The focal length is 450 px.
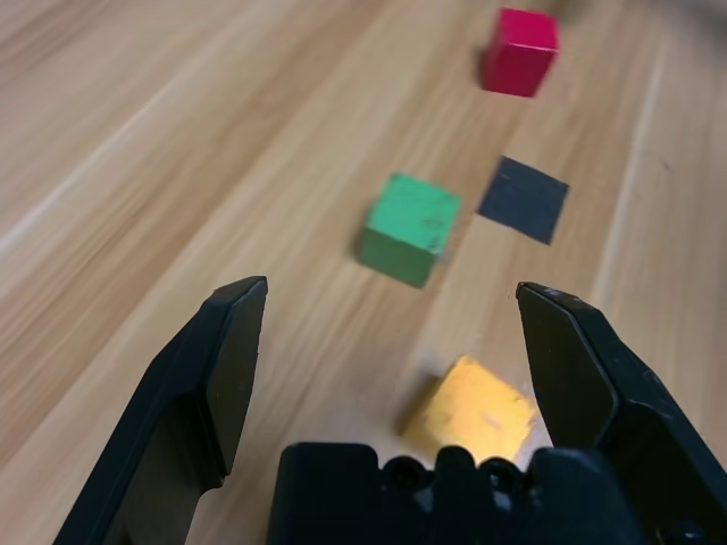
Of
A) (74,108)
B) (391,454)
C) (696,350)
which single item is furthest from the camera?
(74,108)

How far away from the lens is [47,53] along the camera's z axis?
0.30 meters

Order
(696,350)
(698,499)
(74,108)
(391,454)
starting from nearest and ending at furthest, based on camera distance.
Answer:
1. (698,499)
2. (391,454)
3. (696,350)
4. (74,108)

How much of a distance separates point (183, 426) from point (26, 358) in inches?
7.33

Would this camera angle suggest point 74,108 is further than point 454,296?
Yes

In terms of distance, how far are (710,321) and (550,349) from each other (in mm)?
206

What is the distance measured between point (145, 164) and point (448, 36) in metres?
0.24

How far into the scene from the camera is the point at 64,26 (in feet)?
1.04

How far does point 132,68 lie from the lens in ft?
0.99

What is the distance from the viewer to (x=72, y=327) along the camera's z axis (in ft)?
0.72

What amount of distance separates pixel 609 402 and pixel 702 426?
0.636ft

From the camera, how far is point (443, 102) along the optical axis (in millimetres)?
311

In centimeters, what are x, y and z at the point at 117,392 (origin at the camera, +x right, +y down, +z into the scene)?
(-11.4, 5.4, 20.8)

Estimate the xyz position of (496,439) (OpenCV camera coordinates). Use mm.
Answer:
(51, 62, 171)

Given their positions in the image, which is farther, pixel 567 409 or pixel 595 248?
pixel 595 248

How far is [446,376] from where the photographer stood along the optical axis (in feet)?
0.60

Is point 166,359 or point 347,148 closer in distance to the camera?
point 166,359

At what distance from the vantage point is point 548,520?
55 mm

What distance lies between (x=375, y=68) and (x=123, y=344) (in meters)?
0.24

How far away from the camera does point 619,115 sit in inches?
12.53

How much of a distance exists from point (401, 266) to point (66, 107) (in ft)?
0.78

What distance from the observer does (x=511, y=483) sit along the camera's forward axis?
61 millimetres

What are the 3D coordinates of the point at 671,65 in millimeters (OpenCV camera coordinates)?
(240, -165, 348)
